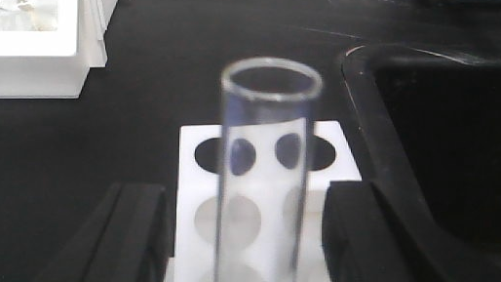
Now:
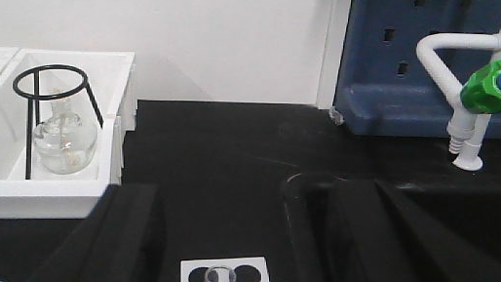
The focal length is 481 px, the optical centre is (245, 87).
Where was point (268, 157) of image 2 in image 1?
[316, 28]
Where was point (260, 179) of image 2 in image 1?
[306, 52]
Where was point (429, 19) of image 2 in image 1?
out of view
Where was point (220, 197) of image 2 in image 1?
hidden
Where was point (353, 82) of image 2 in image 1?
out of view
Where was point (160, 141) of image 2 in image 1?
[164, 11]
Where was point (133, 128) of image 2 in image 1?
out of view
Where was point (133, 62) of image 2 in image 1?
out of view
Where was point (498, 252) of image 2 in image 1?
out of view
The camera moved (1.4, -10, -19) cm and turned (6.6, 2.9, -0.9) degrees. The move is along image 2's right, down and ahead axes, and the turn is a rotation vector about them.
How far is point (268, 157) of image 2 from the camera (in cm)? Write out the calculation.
In image 1: (316, 28)
Lens distortion: small
Without the rotation = (316, 28) rotated by (-6.6, -2.9, 0.9) degrees = (291, 85)
Shift in y = 85 - 157 = -72 px
Pixels from centre = 85 - 87 = -2 px
Depth = (focal length · move down - pixels from centre · move ahead) / shift = (481 · (-10) - (-2) · (-19)) / (-72) = (-4810 - 38) / (-72) = -4848 / (-72) = 67.3 cm
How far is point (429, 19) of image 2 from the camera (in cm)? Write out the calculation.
In image 1: out of view, so can't triangulate
Depth ≈ 72.3 cm
